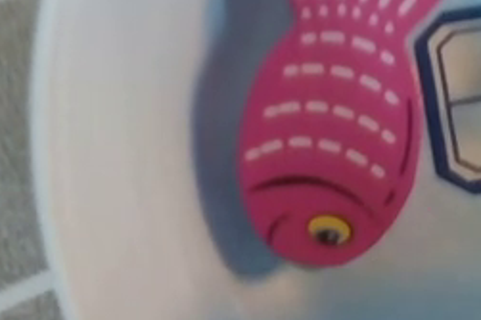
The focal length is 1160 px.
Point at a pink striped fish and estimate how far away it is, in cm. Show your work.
Location: (332, 121)
Edge pixels: (250, 96), (422, 127)
Span in pixels = sqrt((422 - 250)^2 + (127 - 96)^2) = 175 px
Physical span ≈ 2.1 cm
Depth = focal length * physical span / span in pixels = 1160 * 2.1 / 175 = 13.9 cm
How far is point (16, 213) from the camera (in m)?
0.156
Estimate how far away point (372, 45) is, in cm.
14.3
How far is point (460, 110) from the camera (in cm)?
15.5
